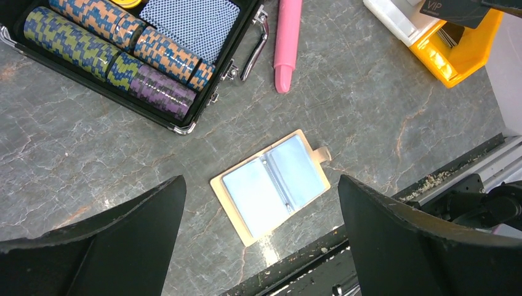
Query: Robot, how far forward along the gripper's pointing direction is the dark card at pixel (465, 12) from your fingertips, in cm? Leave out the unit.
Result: 31.4
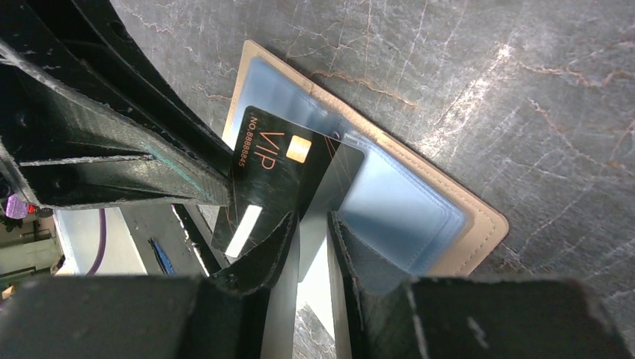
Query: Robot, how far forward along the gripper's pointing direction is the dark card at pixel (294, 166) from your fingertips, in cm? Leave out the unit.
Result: 1.5
